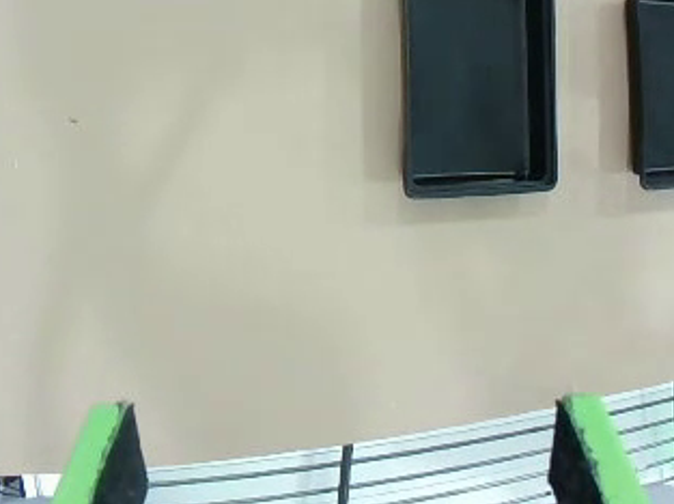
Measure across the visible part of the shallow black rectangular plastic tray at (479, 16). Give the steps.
True size ≈ 12.9 cm
Edges: (404, 76), (555, 75)
Size in pixels = √((555 - 404)² + (76 - 75)²) = 151 px
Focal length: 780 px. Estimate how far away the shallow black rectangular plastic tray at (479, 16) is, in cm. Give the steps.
Depth = focal length · true size / size in pixels = 780 · 12.9 / 151 = 66.6 cm
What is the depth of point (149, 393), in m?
0.575
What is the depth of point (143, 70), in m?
0.556
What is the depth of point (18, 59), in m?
0.527
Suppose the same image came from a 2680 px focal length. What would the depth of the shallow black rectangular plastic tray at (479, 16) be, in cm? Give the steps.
Depth = focal length · true size / size in pixels = 2680 · 12.9 / 151 = 229.0 cm
